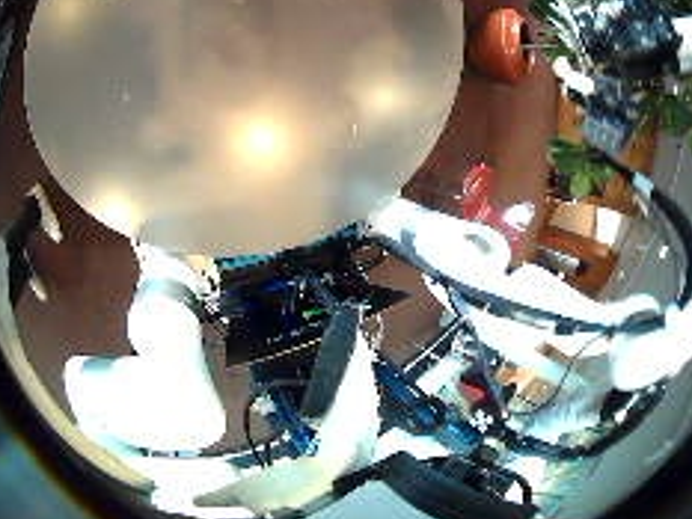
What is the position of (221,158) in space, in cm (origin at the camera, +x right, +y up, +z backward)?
(-16.9, 11.9, -25.7)

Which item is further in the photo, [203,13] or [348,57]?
[348,57]

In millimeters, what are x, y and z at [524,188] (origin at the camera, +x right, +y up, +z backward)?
(3104, 1005, -3062)

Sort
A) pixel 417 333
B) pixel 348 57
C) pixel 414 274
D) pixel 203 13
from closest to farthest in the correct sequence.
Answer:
pixel 203 13, pixel 348 57, pixel 414 274, pixel 417 333

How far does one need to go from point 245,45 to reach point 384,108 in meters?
0.26

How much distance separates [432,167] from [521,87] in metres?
2.17

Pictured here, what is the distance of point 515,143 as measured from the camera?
7.283 feet

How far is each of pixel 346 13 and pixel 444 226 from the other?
405 mm

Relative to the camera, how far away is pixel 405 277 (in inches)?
82.17

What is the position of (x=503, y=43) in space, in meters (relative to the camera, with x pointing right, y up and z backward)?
(1.108, 1.401, -0.804)

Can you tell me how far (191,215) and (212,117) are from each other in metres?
0.13

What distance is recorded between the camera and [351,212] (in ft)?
1.36

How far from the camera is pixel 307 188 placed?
0.34 metres

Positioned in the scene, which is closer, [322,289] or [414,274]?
[322,289]

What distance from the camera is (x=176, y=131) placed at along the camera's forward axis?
21.1cm

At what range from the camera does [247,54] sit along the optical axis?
7.63 inches

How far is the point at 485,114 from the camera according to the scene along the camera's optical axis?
5.269 feet

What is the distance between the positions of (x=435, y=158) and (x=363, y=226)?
4.472 ft

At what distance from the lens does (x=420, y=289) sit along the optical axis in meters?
2.36

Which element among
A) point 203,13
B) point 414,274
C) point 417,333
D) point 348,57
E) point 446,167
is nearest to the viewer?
point 203,13

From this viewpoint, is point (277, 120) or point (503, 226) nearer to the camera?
point (277, 120)

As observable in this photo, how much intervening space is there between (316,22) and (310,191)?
26.7cm

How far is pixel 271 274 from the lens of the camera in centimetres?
47.0
